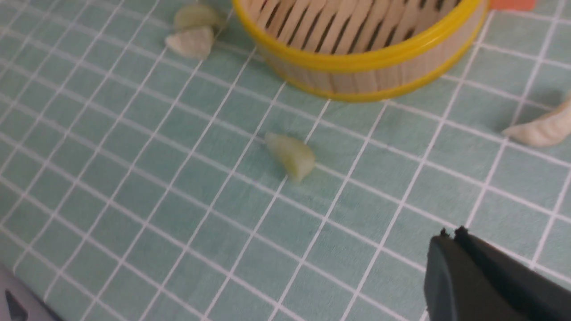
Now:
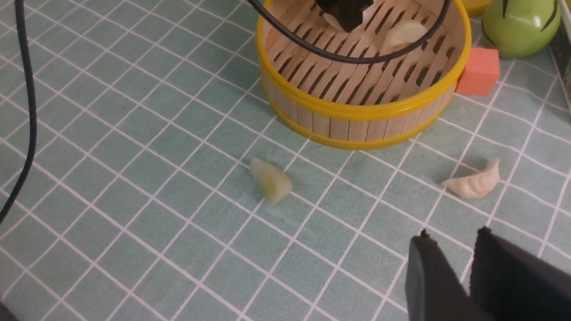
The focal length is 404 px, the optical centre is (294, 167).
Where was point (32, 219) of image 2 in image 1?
[58, 220]
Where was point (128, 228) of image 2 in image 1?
[149, 221]
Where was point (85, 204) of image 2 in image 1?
[105, 200]
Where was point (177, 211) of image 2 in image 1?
[196, 199]
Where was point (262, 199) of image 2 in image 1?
[284, 176]
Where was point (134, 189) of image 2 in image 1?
[149, 181]
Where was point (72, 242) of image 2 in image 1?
[99, 241]
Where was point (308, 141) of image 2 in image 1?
[329, 101]
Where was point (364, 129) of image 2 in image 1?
[395, 77]
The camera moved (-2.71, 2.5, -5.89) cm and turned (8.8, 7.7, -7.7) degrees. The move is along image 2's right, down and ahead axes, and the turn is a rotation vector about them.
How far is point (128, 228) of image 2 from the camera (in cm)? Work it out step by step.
Match in image 1: (149, 221)
Lens distortion: small
With the camera's turn undone = (149, 221) rotated by (-8.8, -7.7, 7.7) degrees = (68, 265)
Disparity in x = 68 - 128 = -60 px
Pixels from centre = 68 - 294 = -226 px
Depth = (focal length * move right - pixels from centre * move ahead) / disparity = (404 * (-2.71) - (-226) * (-5.89)) / (-60) = (-1094.84 - 1331.14) / (-60) = -2425.98 / (-60) = 40.4 cm
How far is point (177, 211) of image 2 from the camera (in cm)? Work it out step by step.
Match in image 1: (196, 199)
Lens distortion: small
With the camera's turn undone = (196, 199) rotated by (-8.8, -7.7, 7.7) degrees = (125, 247)
Disparity in x = 125 - 177 = -52 px
Pixels from centre = 125 - 294 = -169 px
Depth = (focal length * move right - pixels from centre * move ahead) / disparity = (404 * (-2.71) - (-169) * (-5.89)) / (-52) = (-1094.84 - 995.41) / (-52) = -2090.25 / (-52) = 40.2 cm
